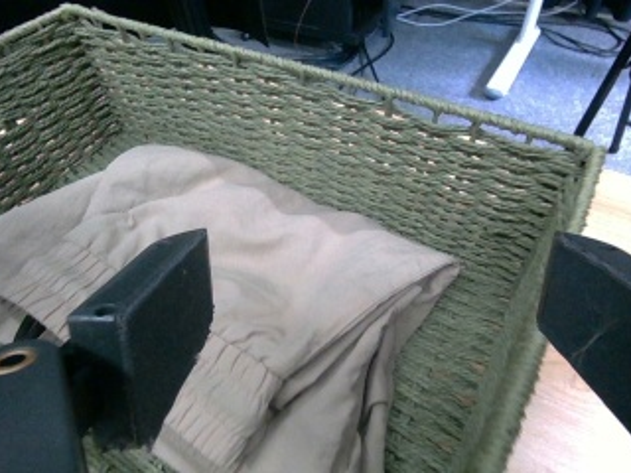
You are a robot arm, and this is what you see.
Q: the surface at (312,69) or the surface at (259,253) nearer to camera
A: the surface at (312,69)
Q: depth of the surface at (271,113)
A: 28.8 cm
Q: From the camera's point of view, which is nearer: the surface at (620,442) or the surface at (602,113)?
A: the surface at (620,442)
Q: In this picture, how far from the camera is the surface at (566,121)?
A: 131.5 cm
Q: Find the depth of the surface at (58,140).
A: 36.2 cm
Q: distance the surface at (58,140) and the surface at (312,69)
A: 24.1 cm
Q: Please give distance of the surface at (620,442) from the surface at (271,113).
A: 27.8 cm
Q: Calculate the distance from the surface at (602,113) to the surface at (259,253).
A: 144.5 cm
